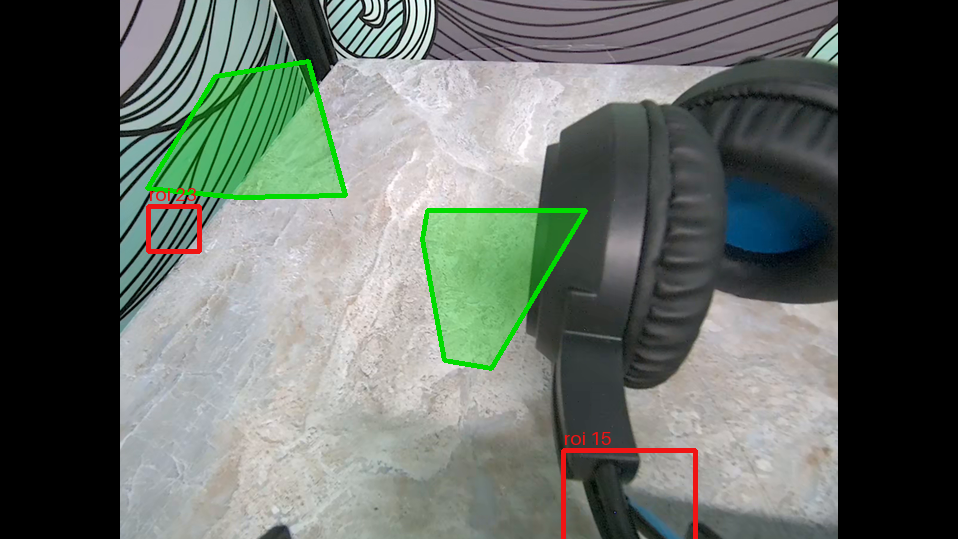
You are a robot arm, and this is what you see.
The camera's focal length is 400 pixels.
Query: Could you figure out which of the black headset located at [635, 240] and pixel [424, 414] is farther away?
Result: Pixel [424, 414].
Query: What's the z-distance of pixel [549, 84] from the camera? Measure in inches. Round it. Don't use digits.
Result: Fourteen inches.
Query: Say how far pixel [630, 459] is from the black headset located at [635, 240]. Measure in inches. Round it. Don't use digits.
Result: Two inches.
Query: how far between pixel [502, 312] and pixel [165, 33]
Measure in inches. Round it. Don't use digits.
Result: Twelve inches.
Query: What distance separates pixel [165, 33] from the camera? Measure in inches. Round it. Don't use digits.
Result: Twelve inches.
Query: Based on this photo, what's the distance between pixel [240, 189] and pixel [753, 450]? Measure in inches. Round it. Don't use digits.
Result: Thirteen inches.
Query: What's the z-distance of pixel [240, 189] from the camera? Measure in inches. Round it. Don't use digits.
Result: Twelve inches.
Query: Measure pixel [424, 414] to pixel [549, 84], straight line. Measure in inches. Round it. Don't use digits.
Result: Eleven inches.
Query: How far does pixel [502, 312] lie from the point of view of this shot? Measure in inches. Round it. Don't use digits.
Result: Eight inches.
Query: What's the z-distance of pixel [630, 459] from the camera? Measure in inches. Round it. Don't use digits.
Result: Four inches.
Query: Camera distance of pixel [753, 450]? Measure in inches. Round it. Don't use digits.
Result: Six inches.
